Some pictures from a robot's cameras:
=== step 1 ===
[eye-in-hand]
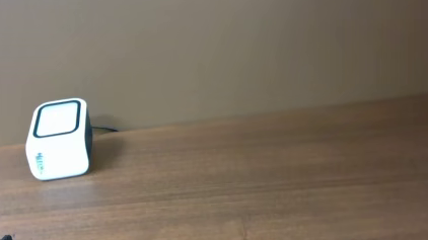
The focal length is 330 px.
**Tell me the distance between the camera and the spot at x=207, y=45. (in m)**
0.582 m

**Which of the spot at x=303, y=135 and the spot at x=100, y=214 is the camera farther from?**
the spot at x=303, y=135

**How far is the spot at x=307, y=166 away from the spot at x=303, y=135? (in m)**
0.093 m

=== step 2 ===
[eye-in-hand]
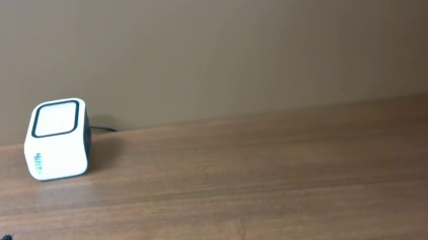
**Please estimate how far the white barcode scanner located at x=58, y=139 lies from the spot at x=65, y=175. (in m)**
0.057 m

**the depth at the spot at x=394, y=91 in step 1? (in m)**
0.667 m

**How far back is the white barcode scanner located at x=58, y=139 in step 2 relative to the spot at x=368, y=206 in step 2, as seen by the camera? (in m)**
0.075 m

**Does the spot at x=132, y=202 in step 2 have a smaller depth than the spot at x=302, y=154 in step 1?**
yes

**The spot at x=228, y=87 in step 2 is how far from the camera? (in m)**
0.620 m

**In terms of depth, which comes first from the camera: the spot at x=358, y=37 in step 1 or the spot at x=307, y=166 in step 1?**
the spot at x=307, y=166 in step 1

